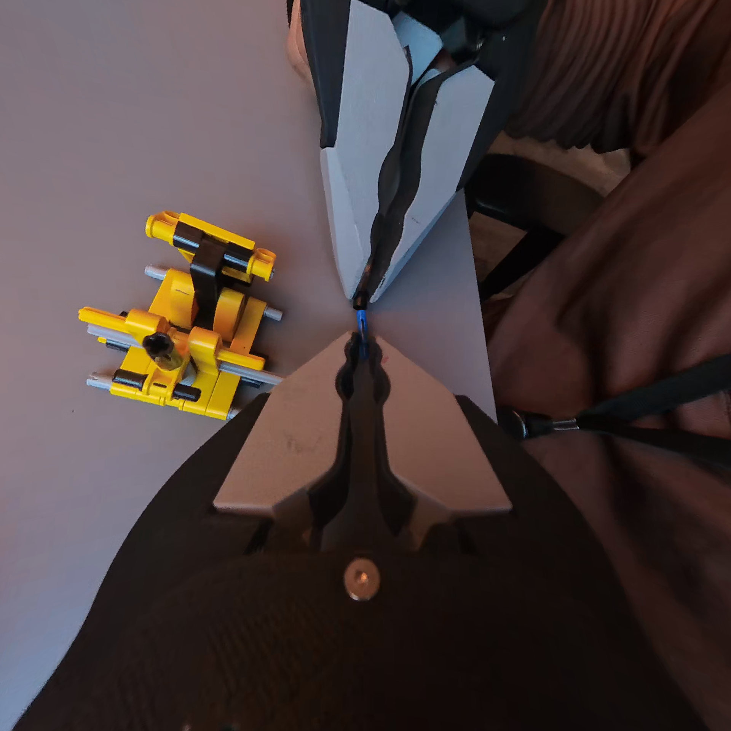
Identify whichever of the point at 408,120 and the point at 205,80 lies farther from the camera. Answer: point at 205,80
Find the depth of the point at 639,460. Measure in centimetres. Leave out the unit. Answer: 18.4
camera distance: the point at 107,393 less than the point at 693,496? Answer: Yes
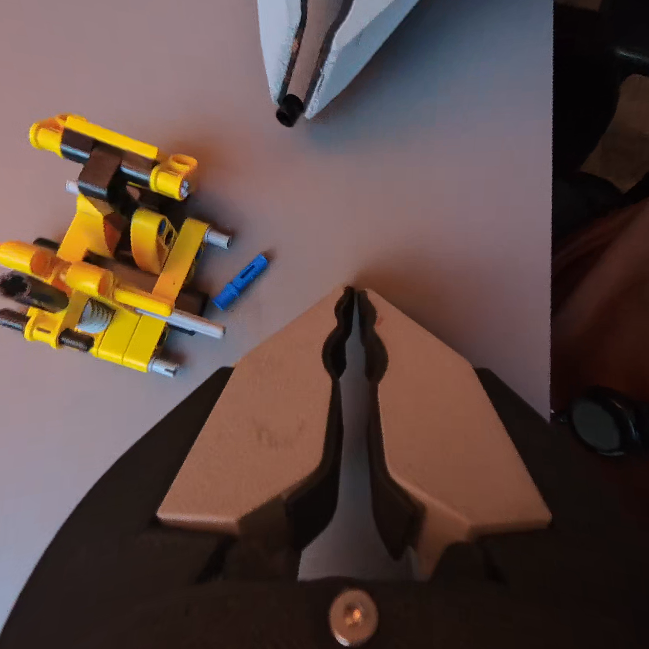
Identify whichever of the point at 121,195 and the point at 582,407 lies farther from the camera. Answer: point at 582,407
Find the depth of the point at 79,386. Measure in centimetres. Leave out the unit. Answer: 14.3
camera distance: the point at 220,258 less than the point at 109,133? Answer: No
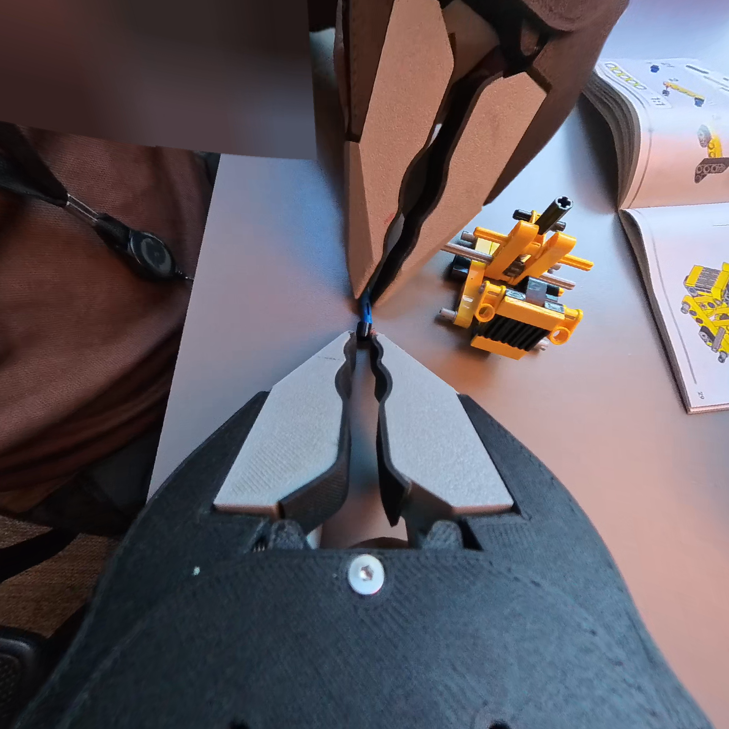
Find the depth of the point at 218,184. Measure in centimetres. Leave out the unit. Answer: 17.2
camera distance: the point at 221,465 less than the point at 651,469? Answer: Yes
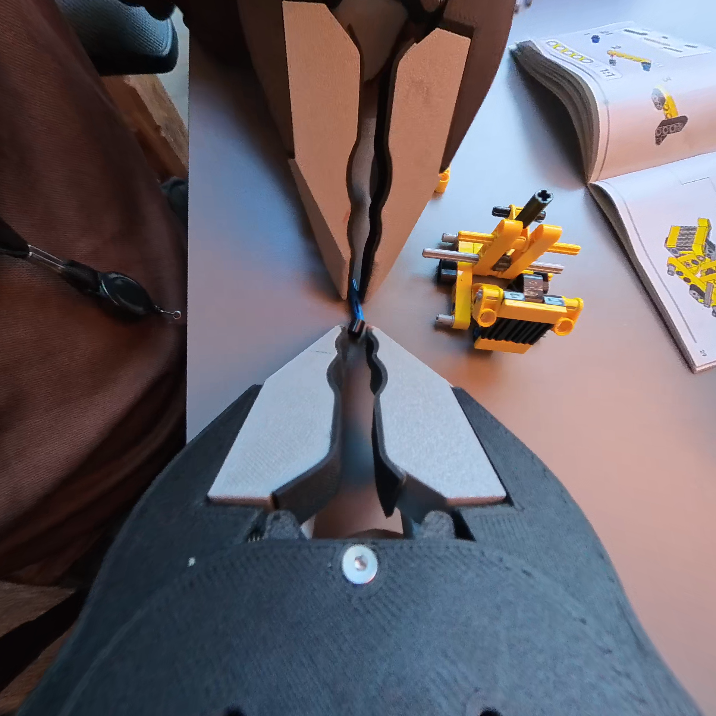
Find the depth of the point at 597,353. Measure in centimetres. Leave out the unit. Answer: 15.6
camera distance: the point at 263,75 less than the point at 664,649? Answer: Yes
